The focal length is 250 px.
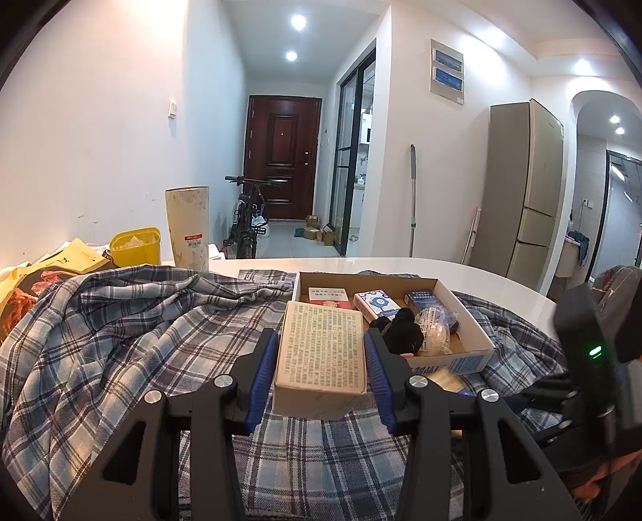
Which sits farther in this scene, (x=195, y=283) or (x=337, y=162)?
(x=337, y=162)

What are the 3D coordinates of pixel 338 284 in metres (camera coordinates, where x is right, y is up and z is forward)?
(0.027, -0.022, 0.378)

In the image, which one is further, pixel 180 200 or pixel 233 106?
pixel 233 106

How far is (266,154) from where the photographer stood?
3.62m

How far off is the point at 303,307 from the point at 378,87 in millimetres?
1870

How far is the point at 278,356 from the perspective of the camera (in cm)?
10.4

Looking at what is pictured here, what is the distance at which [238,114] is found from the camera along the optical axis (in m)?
2.63

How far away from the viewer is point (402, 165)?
4.730 ft

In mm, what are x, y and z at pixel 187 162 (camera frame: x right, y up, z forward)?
(-836, 679, 1282)

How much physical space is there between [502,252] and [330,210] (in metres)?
2.25

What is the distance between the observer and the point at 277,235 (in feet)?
10.86

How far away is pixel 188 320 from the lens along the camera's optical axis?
0.28 metres

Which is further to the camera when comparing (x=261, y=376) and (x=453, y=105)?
(x=453, y=105)

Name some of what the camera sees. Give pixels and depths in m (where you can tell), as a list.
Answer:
- cardboard tray (462,363): 0.225 m
- yellow tub (135,247)
- tall cream cylinder (189,229): 0.365 m
- plaid cloth (141,329): 0.237 m

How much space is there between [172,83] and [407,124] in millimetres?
1416

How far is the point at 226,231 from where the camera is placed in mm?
2679

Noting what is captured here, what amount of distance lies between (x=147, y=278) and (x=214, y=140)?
6.732 ft

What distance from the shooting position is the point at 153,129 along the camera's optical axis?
2.543 feet
